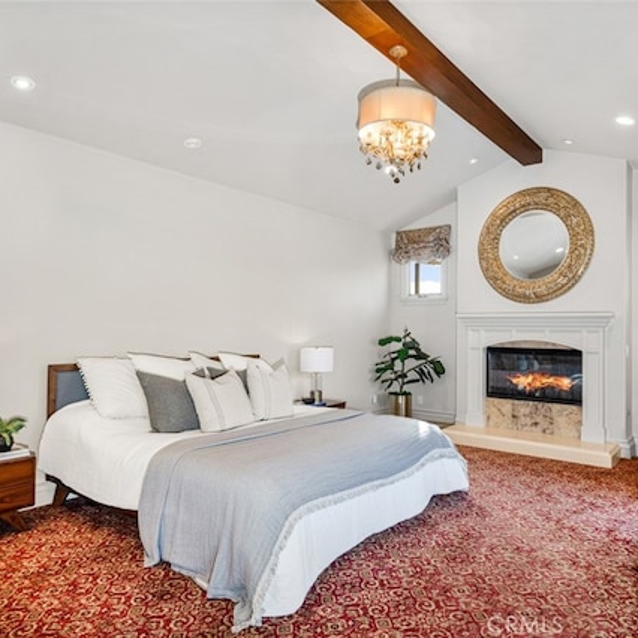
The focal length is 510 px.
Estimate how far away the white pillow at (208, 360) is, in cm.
405.5
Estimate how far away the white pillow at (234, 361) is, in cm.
439.5
